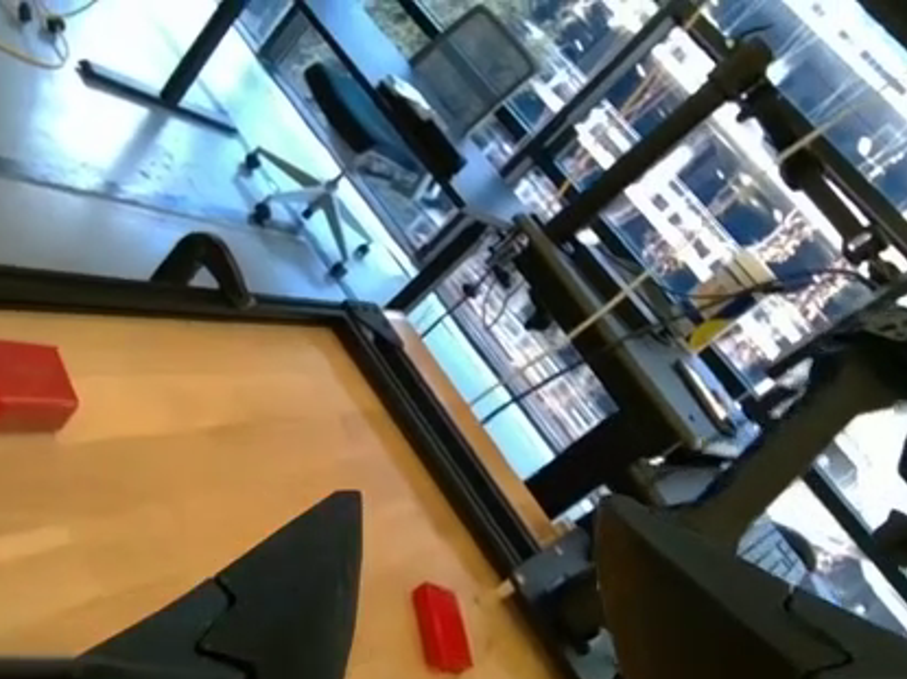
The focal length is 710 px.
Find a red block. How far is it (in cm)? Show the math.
Pixel: (3, 378)
Edge pixels: (5, 341), (5, 431)
Size in the image = 431 - 341 = 90 px
True size ~ 4.9 cm
Distance = focal length * true size / size in the image = 710 * 4.9 / 90 = 38.7 cm
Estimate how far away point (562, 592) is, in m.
0.63
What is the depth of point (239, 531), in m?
0.45
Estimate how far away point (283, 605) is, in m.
0.07
